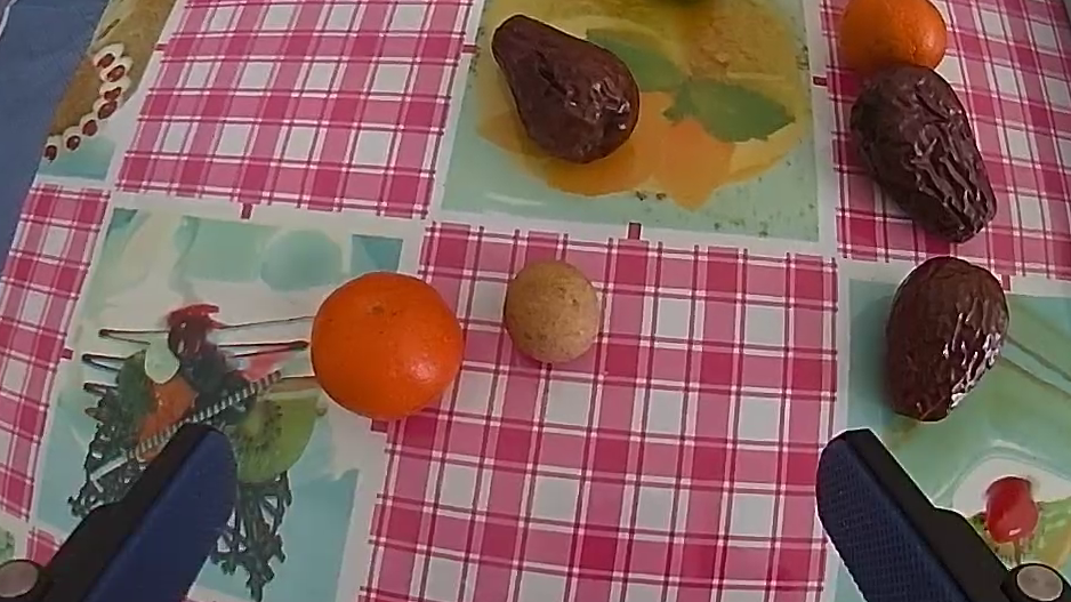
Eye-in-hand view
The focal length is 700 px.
**A cursor meant for the orange at (x=384, y=335) was placed on the small tan fruit at (x=549, y=308) by mistake. Which direction, as seen in this photo, corrects it: left or right?**
left

**If the arm adds an item to the left end of the row formed by the small tan fruit at (x=549, y=308) and the orange at (x=384, y=335), which one does it go next to, the small tan fruit at (x=549, y=308) or the orange at (x=384, y=335)?**
the orange

